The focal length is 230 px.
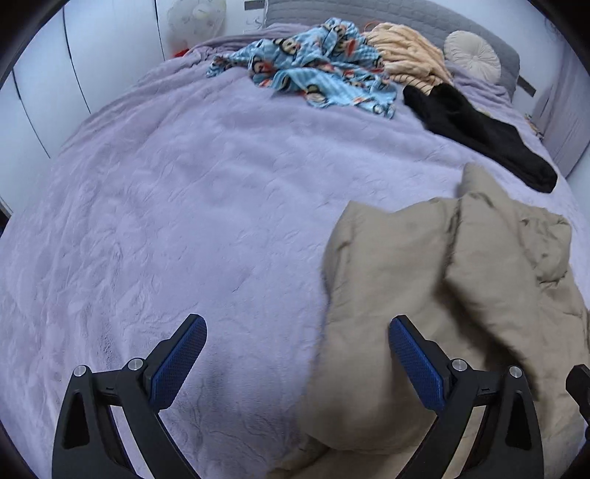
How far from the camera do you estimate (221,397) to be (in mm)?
141

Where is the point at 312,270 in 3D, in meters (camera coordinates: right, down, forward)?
(0.014, 0.016, 0.198)

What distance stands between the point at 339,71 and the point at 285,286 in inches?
20.40

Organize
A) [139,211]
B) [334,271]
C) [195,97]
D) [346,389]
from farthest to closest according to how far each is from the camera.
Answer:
[195,97] → [139,211] → [334,271] → [346,389]

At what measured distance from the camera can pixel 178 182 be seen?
248 millimetres

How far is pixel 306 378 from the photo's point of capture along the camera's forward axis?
154 mm

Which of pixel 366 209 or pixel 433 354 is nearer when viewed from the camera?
pixel 433 354

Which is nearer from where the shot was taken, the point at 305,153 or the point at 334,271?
the point at 334,271

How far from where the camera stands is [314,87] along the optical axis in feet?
1.16

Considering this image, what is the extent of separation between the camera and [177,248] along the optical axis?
200 mm

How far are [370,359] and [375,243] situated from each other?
8.5 cm

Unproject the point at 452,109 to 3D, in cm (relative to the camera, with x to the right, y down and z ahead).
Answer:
(34.7, -31.9, 34.4)

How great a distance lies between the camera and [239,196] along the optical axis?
0.24m

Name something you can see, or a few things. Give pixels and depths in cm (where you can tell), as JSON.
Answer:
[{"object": "lilac bedspread", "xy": [184, 184], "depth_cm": 24.7}, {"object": "headboard", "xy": [368, 14]}, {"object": "blue monkey-print garment", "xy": [316, 66]}, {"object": "black garment", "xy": [479, 133]}, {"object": "round cushion", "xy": [471, 55]}, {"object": "beige puffer jacket", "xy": [423, 294], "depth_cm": 14.6}]

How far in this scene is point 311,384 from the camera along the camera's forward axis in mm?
127

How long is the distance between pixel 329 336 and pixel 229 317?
8.2cm

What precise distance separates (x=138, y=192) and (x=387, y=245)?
29.4cm

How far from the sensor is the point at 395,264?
158 mm
